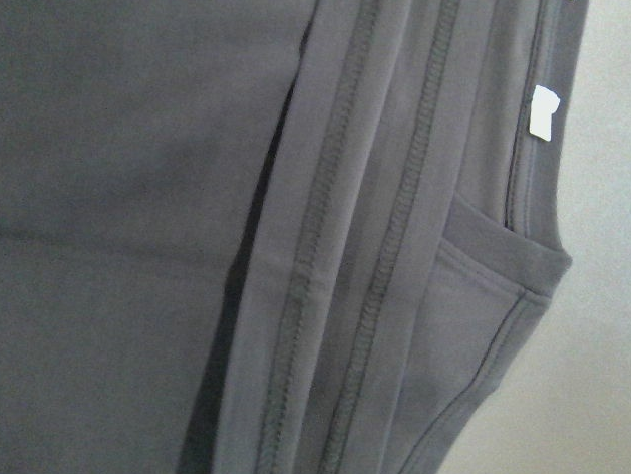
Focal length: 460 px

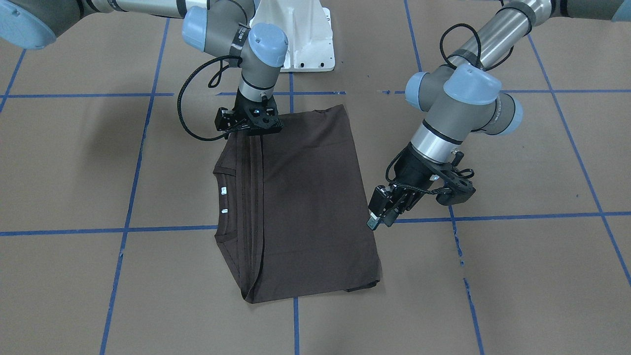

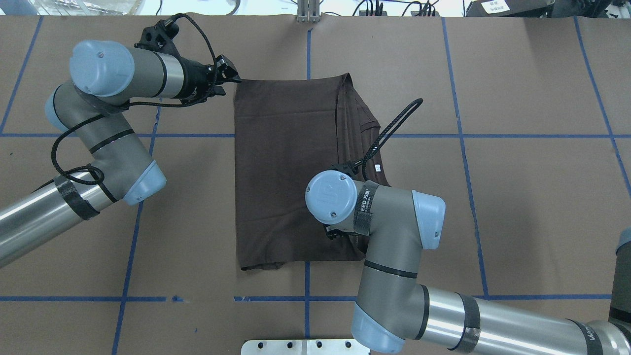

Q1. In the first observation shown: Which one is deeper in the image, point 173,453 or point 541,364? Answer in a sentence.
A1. The more distant is point 541,364.

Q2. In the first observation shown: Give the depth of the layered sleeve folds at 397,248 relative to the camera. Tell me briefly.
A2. About 16.5 cm.

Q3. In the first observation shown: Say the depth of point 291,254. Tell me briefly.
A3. Somewhere near 15.4 cm.

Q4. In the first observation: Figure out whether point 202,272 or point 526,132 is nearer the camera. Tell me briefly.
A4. Going with point 202,272.

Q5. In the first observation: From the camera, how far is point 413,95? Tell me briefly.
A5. Somewhere near 16.6 cm.

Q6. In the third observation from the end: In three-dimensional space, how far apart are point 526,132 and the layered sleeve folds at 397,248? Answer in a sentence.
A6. The distance is about 7.3 cm.

